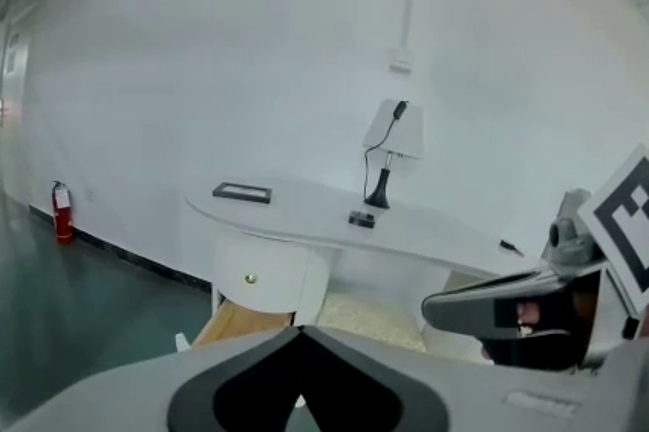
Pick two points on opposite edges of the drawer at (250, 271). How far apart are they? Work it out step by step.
Real span: about 25.1 cm
Edges: (214, 264), (304, 283)
Span in the image = sqrt((304 - 214)^2 + (283 - 264)^2) = 92 px
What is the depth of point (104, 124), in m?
1.088
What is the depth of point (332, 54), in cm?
84.4
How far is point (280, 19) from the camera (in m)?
0.827
